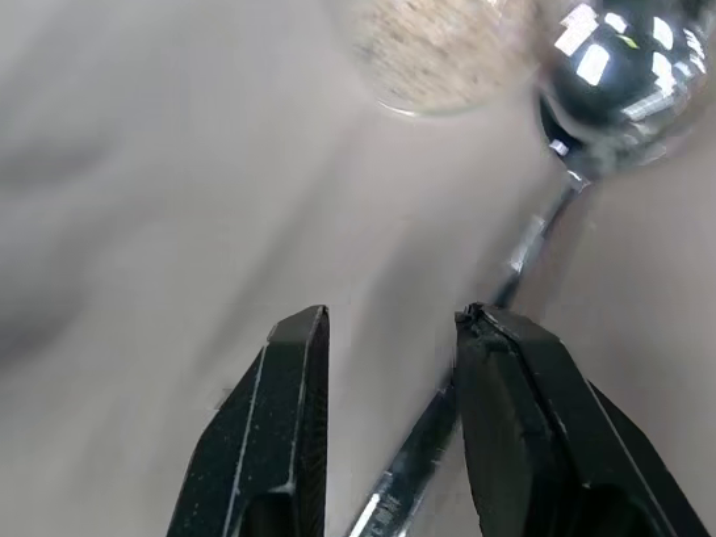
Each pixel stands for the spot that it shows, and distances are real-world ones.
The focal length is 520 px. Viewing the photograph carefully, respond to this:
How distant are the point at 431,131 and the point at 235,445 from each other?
121mm

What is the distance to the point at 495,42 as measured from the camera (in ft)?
0.469

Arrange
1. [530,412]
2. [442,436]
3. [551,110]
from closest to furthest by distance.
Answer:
[530,412] → [442,436] → [551,110]

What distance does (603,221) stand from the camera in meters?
0.126

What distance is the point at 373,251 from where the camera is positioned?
14.5 centimetres

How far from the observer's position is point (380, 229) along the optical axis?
0.148 meters

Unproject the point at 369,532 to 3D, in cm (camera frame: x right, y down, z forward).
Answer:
(0.2, 5.3, 10.2)

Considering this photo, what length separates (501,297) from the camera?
0.125 metres

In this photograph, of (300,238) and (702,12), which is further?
(300,238)

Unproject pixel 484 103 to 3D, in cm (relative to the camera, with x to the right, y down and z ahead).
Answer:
(3.7, -4.9, 15.4)

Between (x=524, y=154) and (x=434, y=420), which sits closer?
(x=434, y=420)

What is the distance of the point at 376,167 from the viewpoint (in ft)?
0.522

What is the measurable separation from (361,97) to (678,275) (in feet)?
0.354

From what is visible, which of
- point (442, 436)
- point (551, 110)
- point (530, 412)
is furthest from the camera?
point (551, 110)

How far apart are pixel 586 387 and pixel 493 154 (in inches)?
3.67

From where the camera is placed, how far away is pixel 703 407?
9.4 centimetres

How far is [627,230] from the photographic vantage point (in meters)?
0.122

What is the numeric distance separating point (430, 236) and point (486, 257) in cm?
1.7

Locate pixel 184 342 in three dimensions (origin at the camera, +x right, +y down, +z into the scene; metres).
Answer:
(-0.053, 0.022, 0.155)

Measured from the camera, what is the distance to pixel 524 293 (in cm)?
12.3

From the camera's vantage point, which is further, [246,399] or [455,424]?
[455,424]

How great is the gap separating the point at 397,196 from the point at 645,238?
65 millimetres

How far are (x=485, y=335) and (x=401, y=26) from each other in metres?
0.105
